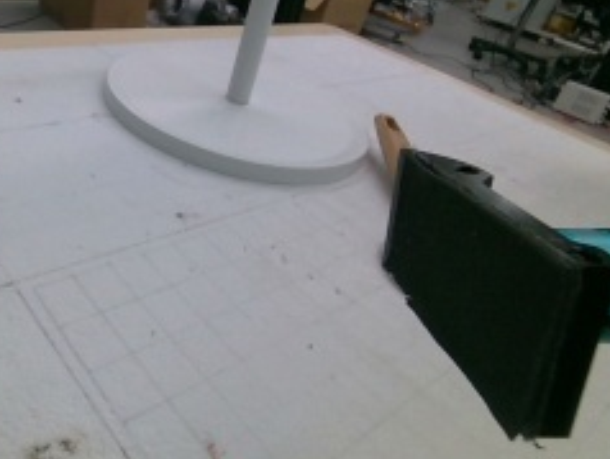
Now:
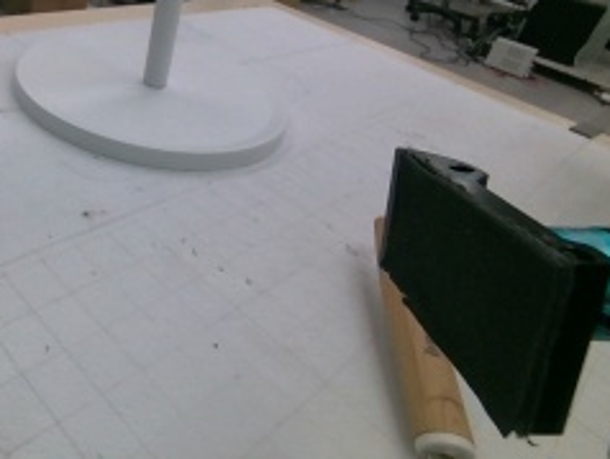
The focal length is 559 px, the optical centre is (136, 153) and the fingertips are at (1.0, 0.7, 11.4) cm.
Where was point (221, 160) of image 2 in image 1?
[305, 175]
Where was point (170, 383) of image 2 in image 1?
[269, 376]
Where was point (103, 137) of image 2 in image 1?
[193, 145]
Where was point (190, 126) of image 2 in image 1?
[275, 142]
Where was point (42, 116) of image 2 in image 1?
[134, 123]
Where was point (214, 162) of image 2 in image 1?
[298, 177]
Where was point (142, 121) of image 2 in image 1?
[227, 134]
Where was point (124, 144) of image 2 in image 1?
[212, 154]
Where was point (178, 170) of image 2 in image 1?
[264, 182]
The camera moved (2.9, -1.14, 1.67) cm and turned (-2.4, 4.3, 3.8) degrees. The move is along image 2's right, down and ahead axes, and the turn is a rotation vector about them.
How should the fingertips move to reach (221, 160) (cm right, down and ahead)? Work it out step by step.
Match in image 1: (305, 175)
Lens distortion: small
Without the rotation = (305, 175) rotated by (2.4, -4.3, -3.8) degrees = (260, 142)
Shift in x = 260 - 221 = 39 px
Pixels from centre = 260 - 136 = 124 px
Depth = (focal length * move right - pixels from centre * move ahead) / shift = (559 * 2.9 - 124 * 1.67) / 39 = (1621.1 - 207.08) / 39 = 1414.02 / 39 = 36.3 cm
Right of the camera = (x - centre x) * depth / focal length = (221 - 136) * 36.3 / 559 = 5.5 cm
Down from the camera = (y - centre y) * depth / focal length = (160 - 153) * 36.3 / 559 = 0.5 cm
From the fingertips = (right, down, depth) - fingertips = (5.5, 0.5, 36.3) - (1.0, 0.7, 11.4) = (4.5, -0.2, 24.9) cm
Between the fingers? no
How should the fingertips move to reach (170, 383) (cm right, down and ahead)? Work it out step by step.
Match in image 1: (269, 376)
Lens distortion: small
Without the rotation = (269, 376) rotated by (2.4, -4.3, -3.8) degrees = (237, 338)
Shift in x = 237 - 170 = 67 px
Pixels from centre = 237 - 136 = 101 px
Depth = (focal length * move right - pixels from centre * move ahead) / shift = (559 * 2.9 - 101 * 1.67) / 67 = (1621.1 - 168.67) / 67 = 1452.43 / 67 = 21.7 cm
Right of the camera = (x - centre x) * depth / focal length = (170 - 136) * 21.7 / 559 = 1.3 cm
Down from the camera = (y - centre y) * depth / focal length = (383 - 153) * 21.7 / 559 = 8.9 cm
From the fingertips = (right, down, depth) - fingertips = (1.3, 8.9, 21.7) - (1.0, 0.7, 11.4) = (0.3, 8.2, 10.3) cm
Between the fingers? no
